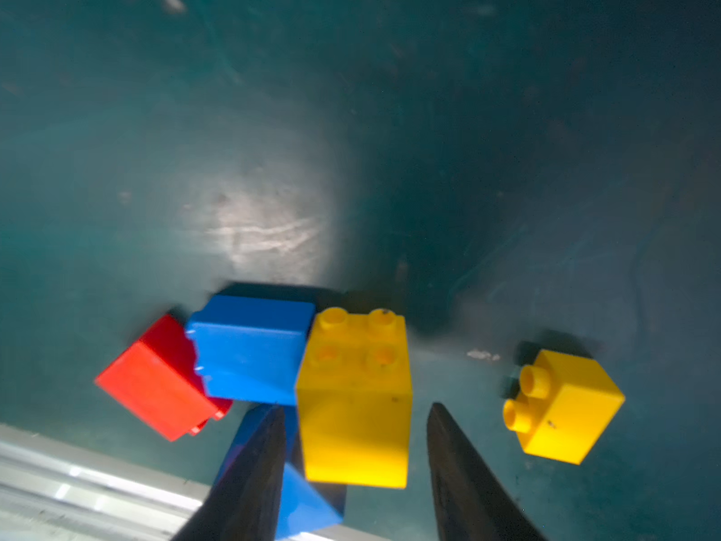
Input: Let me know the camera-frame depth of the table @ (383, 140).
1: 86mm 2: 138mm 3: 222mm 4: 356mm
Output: 1: 86mm
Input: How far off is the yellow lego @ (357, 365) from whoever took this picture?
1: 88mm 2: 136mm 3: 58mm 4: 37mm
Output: 1: 88mm
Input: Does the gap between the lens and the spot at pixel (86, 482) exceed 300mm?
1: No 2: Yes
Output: 1: No
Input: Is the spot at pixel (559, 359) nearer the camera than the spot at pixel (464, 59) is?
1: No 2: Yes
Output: 1: No
